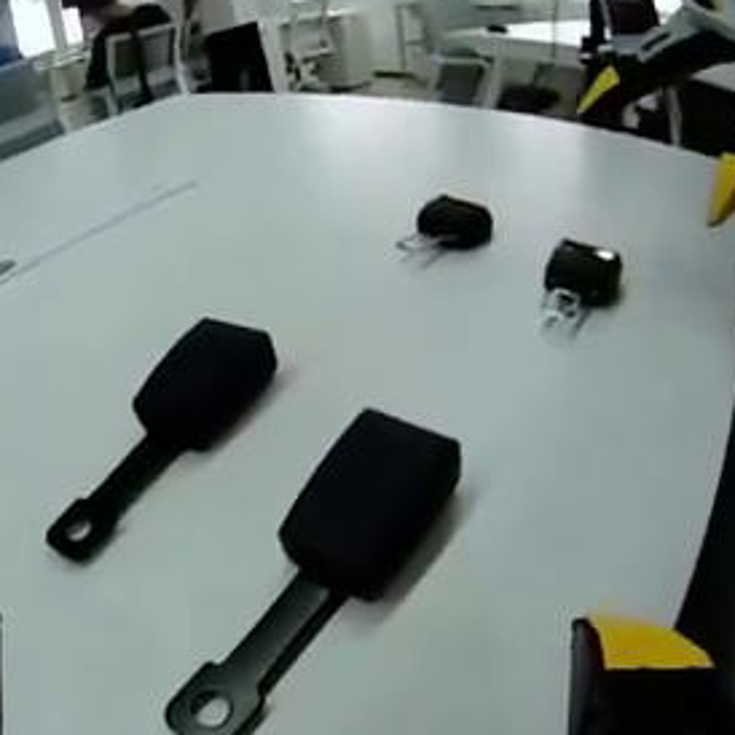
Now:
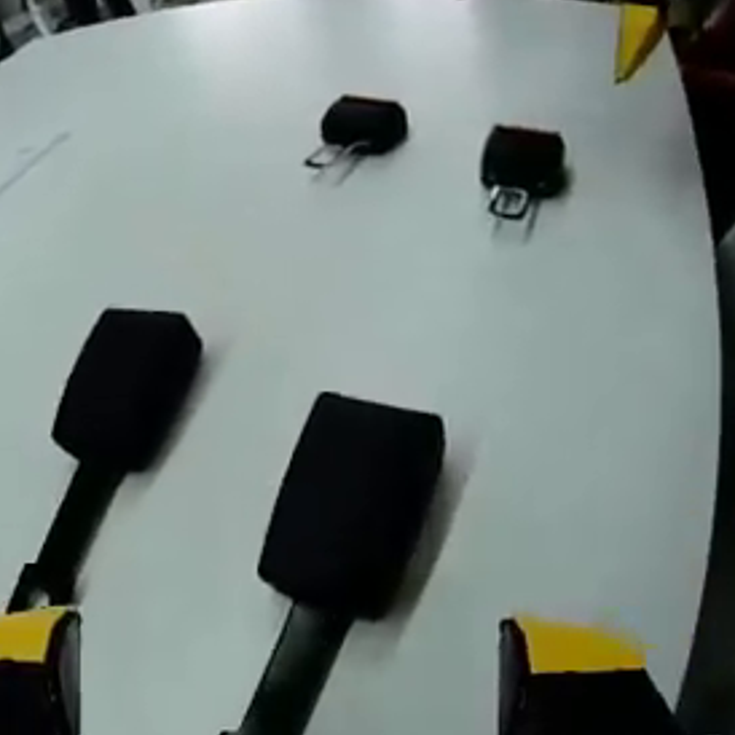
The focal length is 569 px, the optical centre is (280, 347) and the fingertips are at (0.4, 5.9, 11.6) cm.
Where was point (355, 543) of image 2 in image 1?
[364, 532]
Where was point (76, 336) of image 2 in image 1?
[173, 334]
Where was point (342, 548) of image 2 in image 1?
[351, 534]
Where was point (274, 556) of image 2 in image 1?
[293, 526]
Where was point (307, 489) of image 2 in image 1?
[334, 480]
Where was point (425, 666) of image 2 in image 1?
[401, 648]
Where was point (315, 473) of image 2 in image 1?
[344, 469]
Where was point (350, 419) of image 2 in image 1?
[384, 432]
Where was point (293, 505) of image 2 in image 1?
[319, 490]
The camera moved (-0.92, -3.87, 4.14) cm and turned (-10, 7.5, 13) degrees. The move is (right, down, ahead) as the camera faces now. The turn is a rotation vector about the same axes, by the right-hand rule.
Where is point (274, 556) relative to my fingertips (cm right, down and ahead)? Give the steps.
Same point in image 1: (293, 526)
Lens distortion: small
With the camera's turn undone = (293, 526) rotated by (10, -7.5, -13) degrees = (247, 424)
Shift in y = 424 - 556 = -132 px
Pixels from centre = 424 - 347 = 77 px
Depth = (focal length · move down - pixels from centre · move ahead) / shift = (569 · (-3.87) - 77 · 4.14) / (-132) = (-2202.03 - 318.78) / (-132) = -2520.81 / (-132) = 19.1 cm
Right of the camera ≈ -0.2 cm
Down from the camera ≈ 7.4 cm
Offset = (right, down, depth) - fingertips = (-0.2, 7.4, 19.1) - (0.4, 5.9, 11.6) = (-0.6, 1.5, 7.5) cm
Between the fingers? no
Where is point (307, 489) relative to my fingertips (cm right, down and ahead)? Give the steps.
Same point in image 1: (334, 480)
Lens distortion: small
With the camera's turn undone = (334, 480) rotated by (10, -7.5, -13) degrees = (276, 372)
Shift in y = 372 - 489 = -117 px
Pixels from centre = 372 - 347 = 25 px
Depth = (focal length · move down - pixels from centre · move ahead) / shift = (569 · (-3.87) - 25 · 4.14) / (-117) = (-2202.03 - 103.5) / (-117) = -2305.53 / (-117) = 19.7 cm
Right of the camera = (x - centre x) · depth / focal length = (307 - 280) · 19.7 / 569 = 0.9 cm
Down from the camera = (y - centre y) · depth / focal length = (489 - 347) · 19.7 / 569 = 4.9 cm
Offset = (right, down, depth) - fingertips = (0.9, 4.9, 19.7) - (0.4, 5.9, 11.6) = (0.5, -1.0, 8.1) cm
Between the fingers? no
